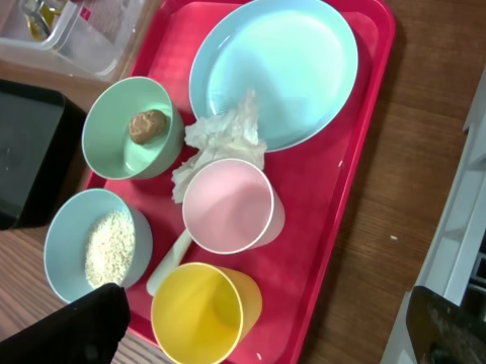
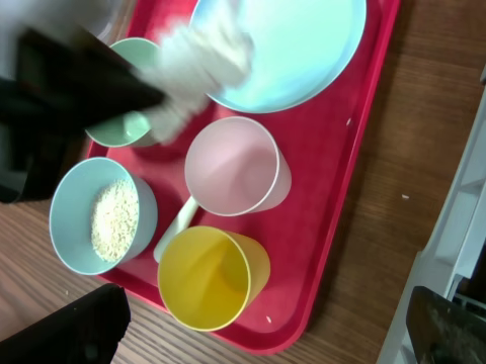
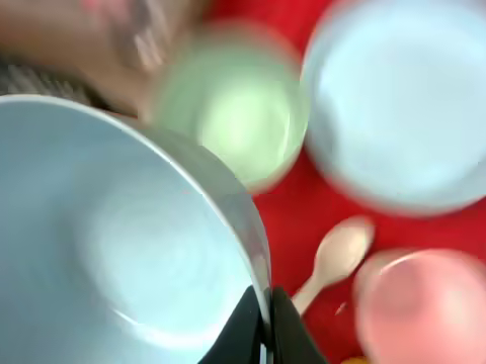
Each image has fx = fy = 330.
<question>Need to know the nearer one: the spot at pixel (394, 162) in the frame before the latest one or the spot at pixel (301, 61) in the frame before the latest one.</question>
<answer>spot at pixel (394, 162) in the frame before the latest one</answer>
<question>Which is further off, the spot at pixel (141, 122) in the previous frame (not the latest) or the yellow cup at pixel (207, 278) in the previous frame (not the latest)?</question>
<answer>spot at pixel (141, 122) in the previous frame (not the latest)</answer>
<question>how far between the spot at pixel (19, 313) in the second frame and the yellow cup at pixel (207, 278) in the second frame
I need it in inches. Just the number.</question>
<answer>11.4</answer>
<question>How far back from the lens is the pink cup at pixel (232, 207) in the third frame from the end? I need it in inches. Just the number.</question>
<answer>10.3</answer>
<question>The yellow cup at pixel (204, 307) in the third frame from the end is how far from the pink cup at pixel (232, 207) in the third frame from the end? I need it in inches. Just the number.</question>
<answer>4.6</answer>
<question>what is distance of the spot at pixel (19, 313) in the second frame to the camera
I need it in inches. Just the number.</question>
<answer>17.0</answer>
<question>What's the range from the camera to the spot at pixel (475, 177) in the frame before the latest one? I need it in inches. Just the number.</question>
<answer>7.6</answer>
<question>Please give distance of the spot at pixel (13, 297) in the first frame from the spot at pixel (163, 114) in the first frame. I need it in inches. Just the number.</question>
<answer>11.9</answer>
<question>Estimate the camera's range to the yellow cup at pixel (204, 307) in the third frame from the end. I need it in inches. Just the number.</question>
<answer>12.4</answer>
